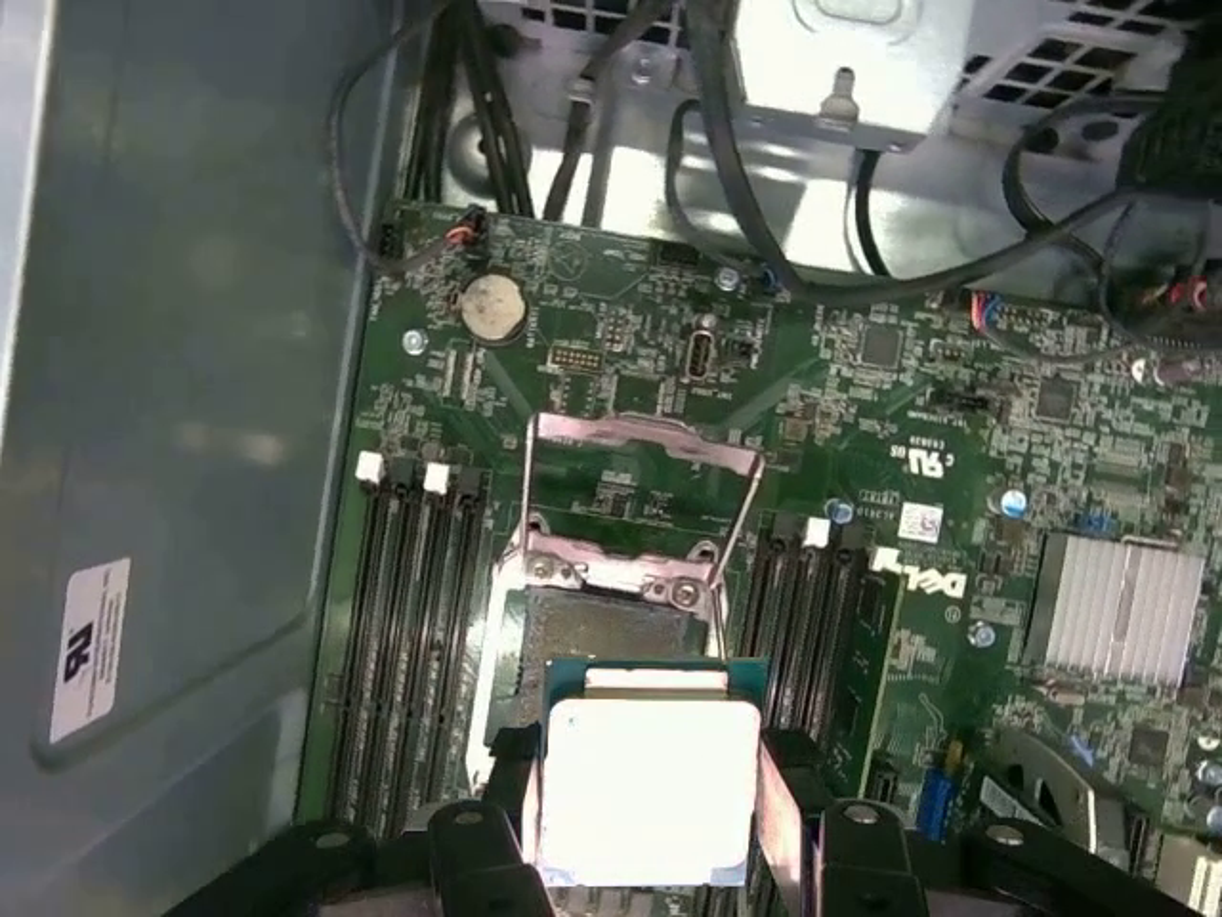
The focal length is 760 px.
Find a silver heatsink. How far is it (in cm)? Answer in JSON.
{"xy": [1117, 608], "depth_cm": 23.3}
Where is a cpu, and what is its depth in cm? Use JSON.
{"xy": [640, 784], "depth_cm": 14.6}
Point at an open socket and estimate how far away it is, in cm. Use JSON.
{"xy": [602, 640], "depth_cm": 24.2}
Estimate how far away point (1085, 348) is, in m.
0.241
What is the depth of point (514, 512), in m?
0.244
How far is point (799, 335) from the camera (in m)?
0.241
